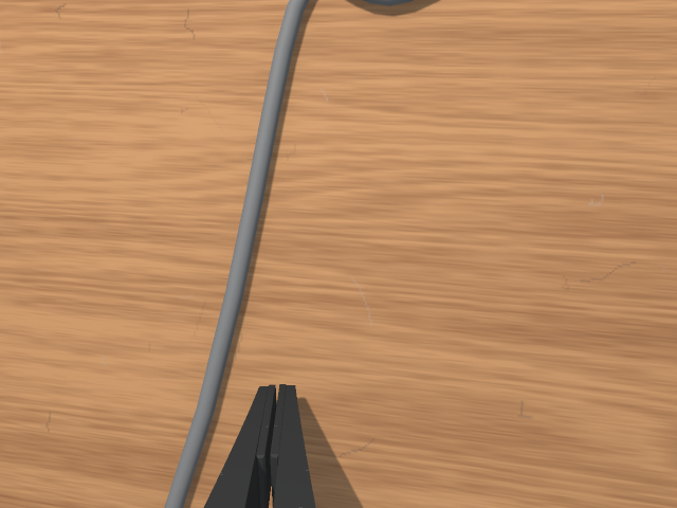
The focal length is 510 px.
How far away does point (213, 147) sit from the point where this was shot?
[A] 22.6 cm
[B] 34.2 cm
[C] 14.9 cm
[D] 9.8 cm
C
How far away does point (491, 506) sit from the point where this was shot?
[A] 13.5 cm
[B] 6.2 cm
A
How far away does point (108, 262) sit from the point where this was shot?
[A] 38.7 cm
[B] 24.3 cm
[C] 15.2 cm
C
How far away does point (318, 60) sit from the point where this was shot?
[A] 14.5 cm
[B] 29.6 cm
A
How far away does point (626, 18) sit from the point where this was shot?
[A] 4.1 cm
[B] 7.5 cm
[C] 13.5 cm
C
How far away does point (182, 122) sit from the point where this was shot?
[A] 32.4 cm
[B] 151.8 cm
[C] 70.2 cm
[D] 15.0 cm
D
